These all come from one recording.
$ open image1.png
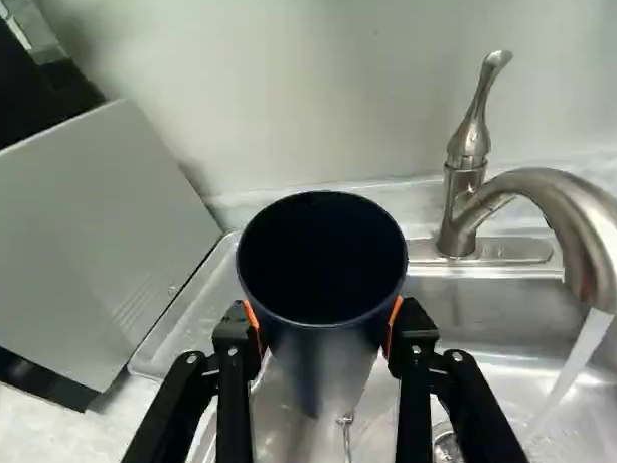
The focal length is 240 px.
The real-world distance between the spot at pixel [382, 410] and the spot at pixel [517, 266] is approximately 34 cm.
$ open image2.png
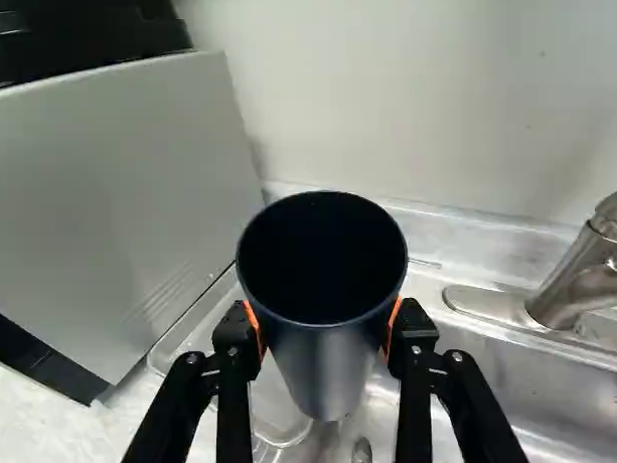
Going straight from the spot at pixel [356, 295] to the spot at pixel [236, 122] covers 33 cm.
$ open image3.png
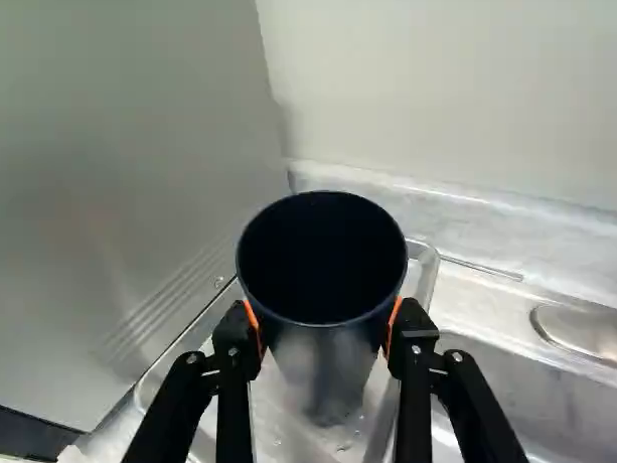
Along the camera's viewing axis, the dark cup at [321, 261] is 16 cm out.
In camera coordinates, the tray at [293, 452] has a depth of 20 cm.
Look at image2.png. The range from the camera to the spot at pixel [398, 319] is 13 cm.
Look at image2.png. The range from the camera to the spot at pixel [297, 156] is 47 cm.
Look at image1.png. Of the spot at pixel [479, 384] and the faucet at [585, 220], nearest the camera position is the spot at pixel [479, 384].
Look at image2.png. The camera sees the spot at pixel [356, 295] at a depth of 17 cm.
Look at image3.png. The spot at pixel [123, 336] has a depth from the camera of 21 cm.
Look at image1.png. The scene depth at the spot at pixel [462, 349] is 43 cm.
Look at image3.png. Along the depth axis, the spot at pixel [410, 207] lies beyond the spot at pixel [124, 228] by 15 cm.
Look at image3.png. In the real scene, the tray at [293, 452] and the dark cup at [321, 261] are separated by 17 cm, point to point.
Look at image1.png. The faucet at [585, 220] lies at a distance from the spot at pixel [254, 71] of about 44 cm.
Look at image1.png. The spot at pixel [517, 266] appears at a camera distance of 33 cm.
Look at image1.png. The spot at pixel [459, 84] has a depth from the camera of 33 cm.
